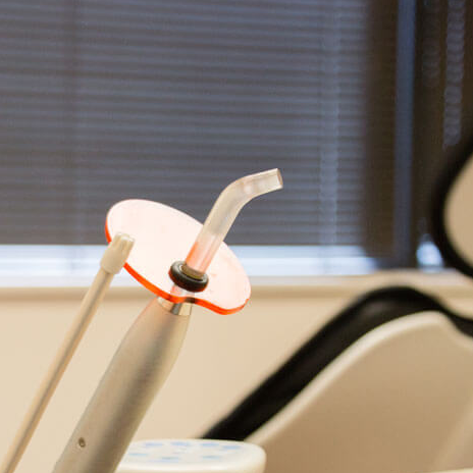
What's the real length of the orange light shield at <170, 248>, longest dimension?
About 7.9 cm.
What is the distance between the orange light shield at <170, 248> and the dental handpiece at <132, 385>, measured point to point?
About 6.8 cm.
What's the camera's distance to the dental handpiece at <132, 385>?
About 87.5 cm.
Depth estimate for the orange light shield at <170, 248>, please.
About 87.4 cm.
